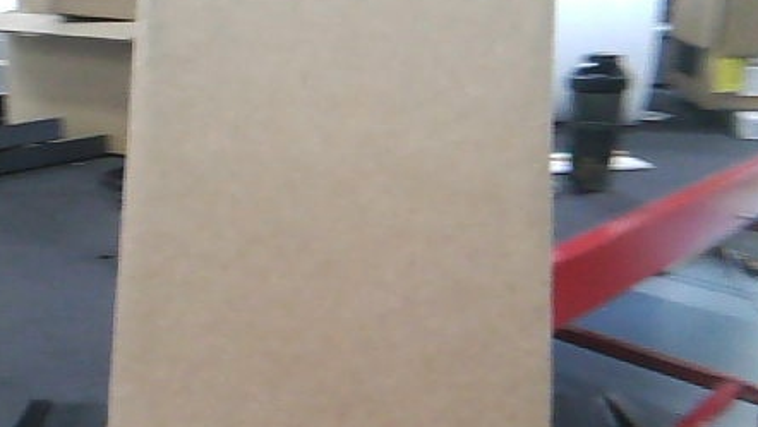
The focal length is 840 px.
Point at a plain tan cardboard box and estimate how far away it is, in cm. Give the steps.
Position in the image: (333, 266)
Edges: (123, 244), (548, 252)
Size in pixels = sqrt((548 - 123)^2 + (252 - 244)^2) = 425 px
True size: about 4.9 cm
Depth = focal length * true size / size in pixels = 840 * 4.9 / 425 = 9.7 cm
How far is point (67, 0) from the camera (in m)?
1.59
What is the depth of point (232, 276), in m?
0.10
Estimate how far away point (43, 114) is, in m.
1.63
